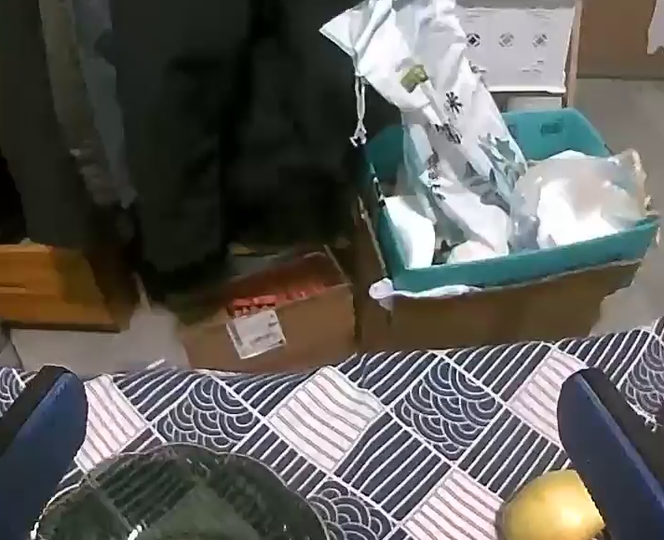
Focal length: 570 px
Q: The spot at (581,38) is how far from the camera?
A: 157.8 cm
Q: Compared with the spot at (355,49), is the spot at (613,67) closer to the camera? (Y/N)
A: N
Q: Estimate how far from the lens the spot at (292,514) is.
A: 37.0 cm
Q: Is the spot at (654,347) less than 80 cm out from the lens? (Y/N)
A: Y
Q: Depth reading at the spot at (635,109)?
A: 153.0 cm
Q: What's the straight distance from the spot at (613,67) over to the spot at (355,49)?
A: 150.0 cm
